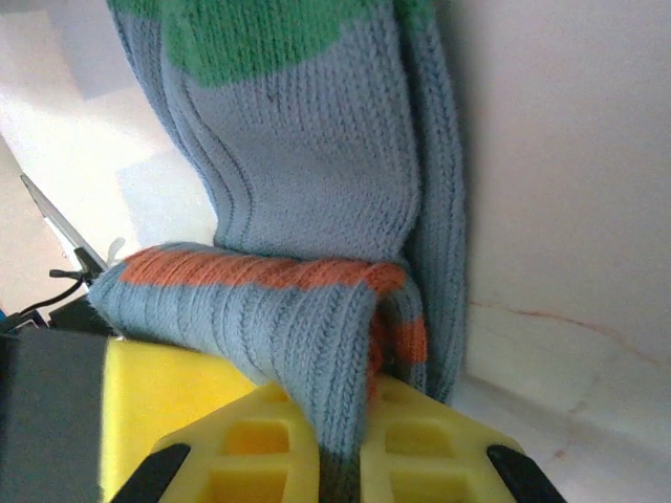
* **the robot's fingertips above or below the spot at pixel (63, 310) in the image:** below
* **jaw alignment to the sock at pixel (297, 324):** left 0.3 inches; up 1.2 inches
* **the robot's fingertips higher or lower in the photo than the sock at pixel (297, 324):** lower
